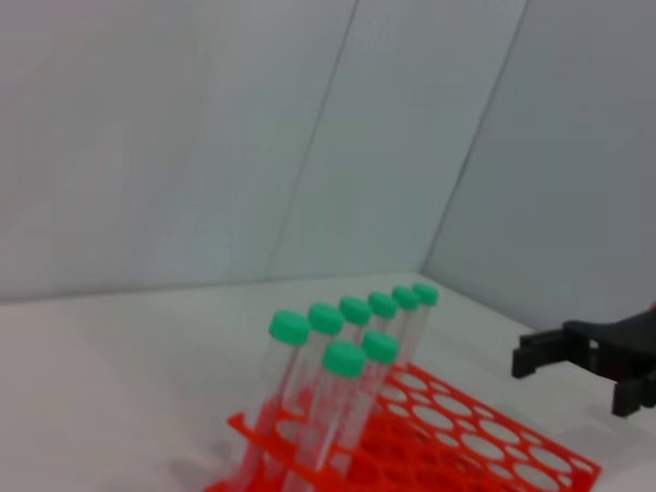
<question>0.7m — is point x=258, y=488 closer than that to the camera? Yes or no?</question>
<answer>yes</answer>
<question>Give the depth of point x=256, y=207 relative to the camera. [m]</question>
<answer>0.694m</answer>
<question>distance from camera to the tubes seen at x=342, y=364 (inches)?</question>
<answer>12.9in</answer>
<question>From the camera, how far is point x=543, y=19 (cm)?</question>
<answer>92.7cm</answer>
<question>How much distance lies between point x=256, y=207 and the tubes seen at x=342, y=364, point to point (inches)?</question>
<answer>15.3in</answer>
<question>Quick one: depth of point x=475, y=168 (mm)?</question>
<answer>987mm</answer>
